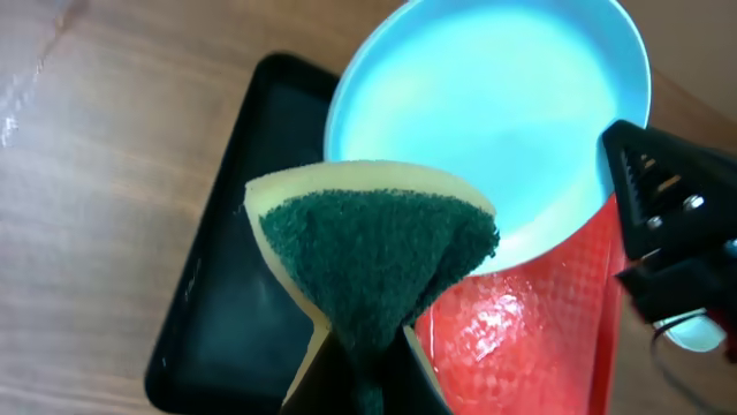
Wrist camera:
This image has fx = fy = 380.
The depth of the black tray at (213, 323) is 29 centimetres.
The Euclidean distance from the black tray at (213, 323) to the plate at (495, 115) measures 25 centimetres.
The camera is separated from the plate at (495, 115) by 22 centimetres.
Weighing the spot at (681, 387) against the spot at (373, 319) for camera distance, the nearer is the spot at (373, 319).
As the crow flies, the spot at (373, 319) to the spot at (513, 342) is 37 centimetres.
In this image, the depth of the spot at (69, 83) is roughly 27 centimetres.
